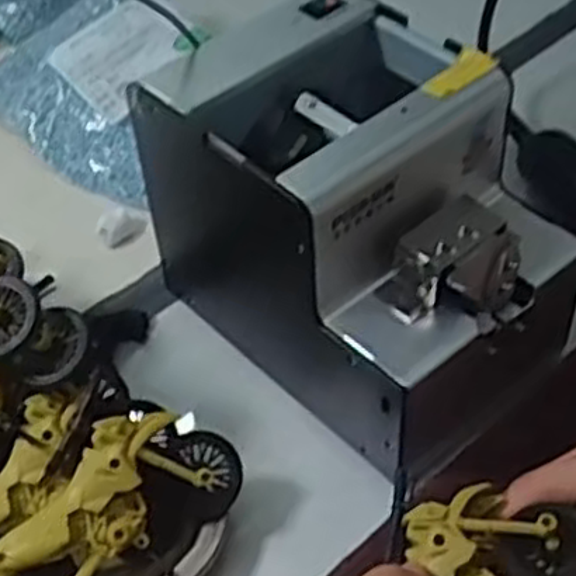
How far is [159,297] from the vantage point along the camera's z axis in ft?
1.773

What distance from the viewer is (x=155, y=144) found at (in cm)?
45.4

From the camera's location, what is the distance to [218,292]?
0.533 metres

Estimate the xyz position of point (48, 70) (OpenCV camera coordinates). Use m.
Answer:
(-0.155, -0.140, 0.643)

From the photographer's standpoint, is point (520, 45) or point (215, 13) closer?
point (520, 45)

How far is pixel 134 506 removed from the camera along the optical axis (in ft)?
1.341

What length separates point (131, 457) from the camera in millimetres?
407

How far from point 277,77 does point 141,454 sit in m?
0.178

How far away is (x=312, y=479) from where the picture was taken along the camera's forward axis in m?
0.457

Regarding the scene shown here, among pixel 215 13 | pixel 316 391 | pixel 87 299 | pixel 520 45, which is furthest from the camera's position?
pixel 215 13

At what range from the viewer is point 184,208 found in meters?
0.492

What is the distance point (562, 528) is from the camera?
36.0 centimetres

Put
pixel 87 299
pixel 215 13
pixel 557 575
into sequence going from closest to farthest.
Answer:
pixel 557 575 → pixel 87 299 → pixel 215 13

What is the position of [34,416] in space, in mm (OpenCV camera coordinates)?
(-111, 56, 424)

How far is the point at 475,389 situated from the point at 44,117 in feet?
1.086

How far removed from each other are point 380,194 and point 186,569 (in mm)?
178

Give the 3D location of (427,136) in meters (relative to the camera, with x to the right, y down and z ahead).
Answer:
(0.059, -0.063, 0.415)

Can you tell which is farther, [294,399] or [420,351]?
[294,399]

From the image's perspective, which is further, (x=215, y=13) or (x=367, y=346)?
(x=215, y=13)

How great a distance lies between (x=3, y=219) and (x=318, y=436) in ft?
0.791

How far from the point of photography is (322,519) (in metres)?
0.440

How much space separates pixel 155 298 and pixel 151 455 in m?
0.145

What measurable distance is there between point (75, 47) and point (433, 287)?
0.339 metres
